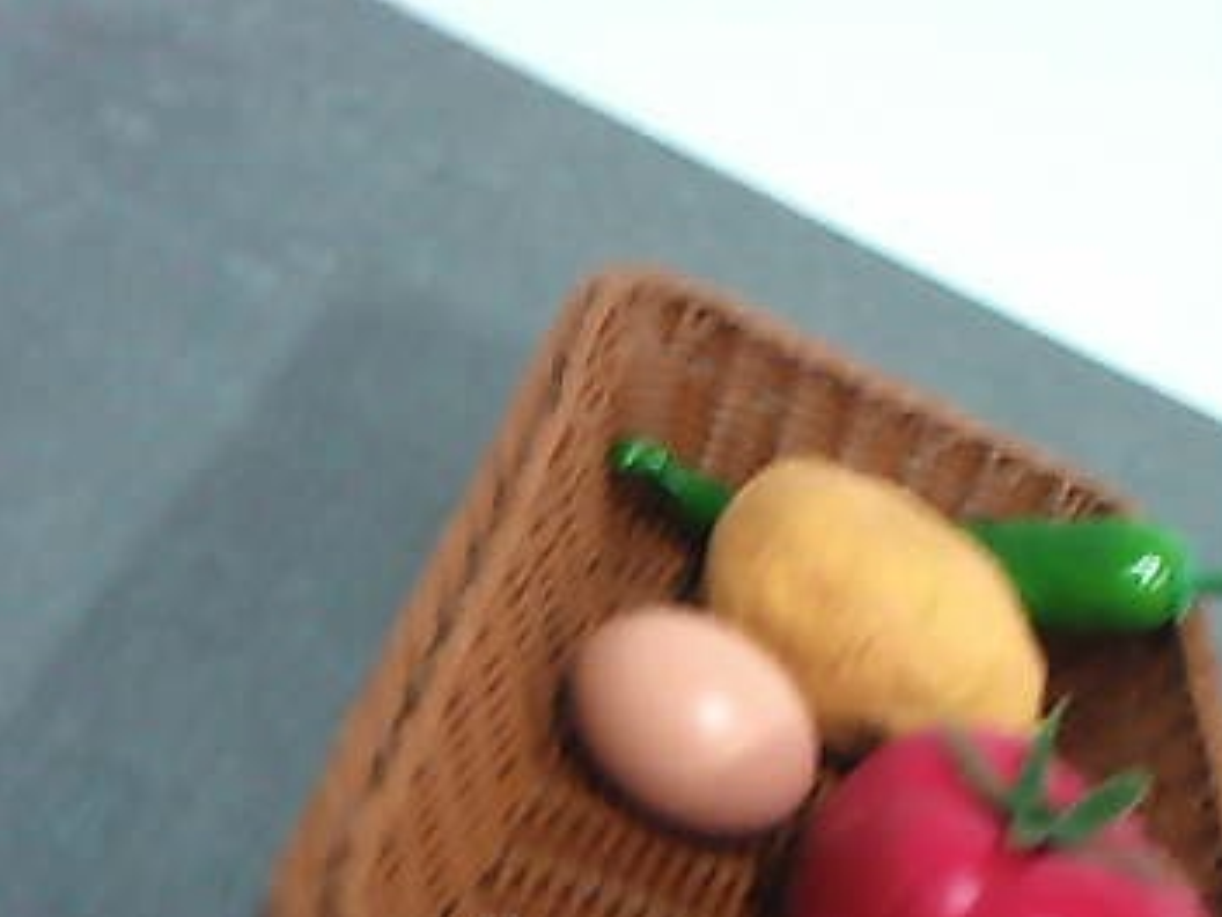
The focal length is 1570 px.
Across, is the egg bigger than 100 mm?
No.
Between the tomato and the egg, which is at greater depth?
egg
